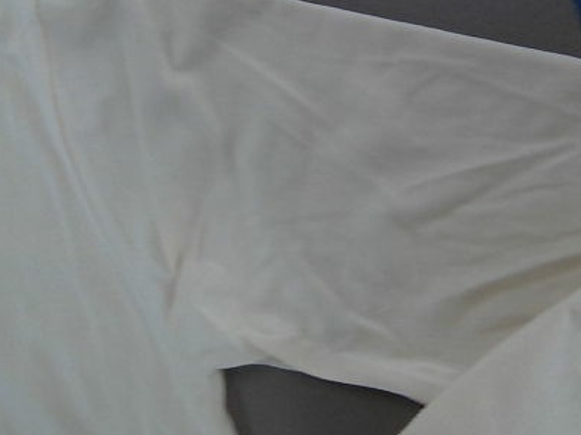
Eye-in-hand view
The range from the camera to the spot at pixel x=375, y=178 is 26 centimetres.
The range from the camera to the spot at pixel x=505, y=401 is 21 centimetres.
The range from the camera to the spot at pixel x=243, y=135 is 27 centimetres.
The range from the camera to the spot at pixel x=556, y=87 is 24 centimetres.
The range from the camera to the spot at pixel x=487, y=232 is 25 centimetres.
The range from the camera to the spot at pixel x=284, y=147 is 27 centimetres.
